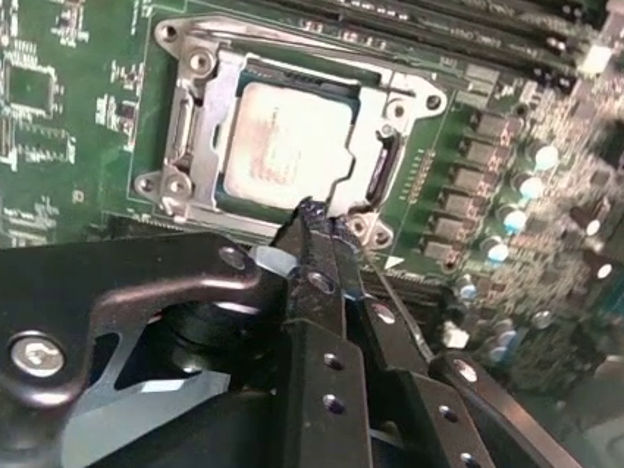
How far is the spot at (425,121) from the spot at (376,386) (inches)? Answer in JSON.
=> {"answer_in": 5}
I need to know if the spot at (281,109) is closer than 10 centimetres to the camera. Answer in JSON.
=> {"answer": false}
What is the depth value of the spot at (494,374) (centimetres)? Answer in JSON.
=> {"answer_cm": 27}
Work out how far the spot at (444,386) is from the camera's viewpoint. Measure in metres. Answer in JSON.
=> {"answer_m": 0.10}
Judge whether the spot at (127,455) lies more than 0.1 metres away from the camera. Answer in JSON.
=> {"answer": false}
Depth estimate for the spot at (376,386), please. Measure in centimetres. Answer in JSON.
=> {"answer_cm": 10}
